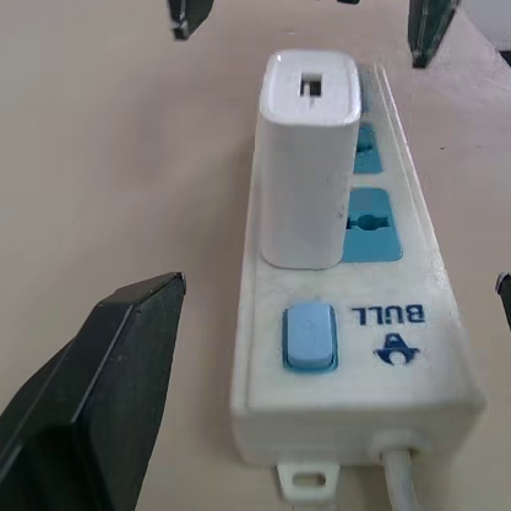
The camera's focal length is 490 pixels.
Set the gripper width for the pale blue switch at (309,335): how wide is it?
~1.2 centimeters

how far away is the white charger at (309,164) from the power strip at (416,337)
~4.7 centimeters

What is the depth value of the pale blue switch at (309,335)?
~11.0 centimeters

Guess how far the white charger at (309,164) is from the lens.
~10.4 centimeters

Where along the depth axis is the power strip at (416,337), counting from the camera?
~11.3 centimeters

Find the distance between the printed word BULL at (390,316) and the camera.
~11.7 centimeters

